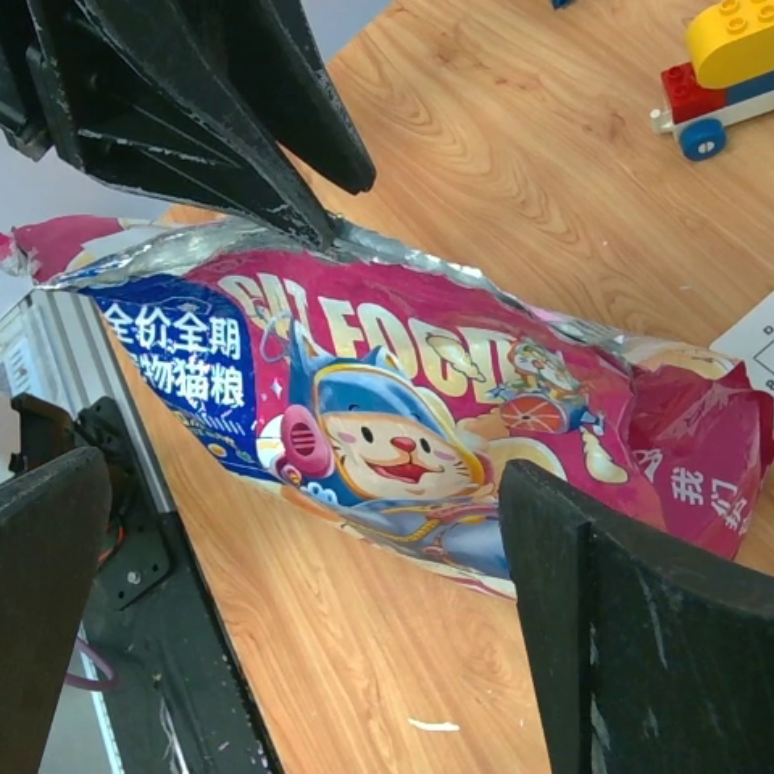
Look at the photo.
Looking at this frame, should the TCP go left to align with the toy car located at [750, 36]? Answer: No.
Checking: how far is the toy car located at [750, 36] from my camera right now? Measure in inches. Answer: 15.7 inches.
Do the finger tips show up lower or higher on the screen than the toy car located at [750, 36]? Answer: Lower.
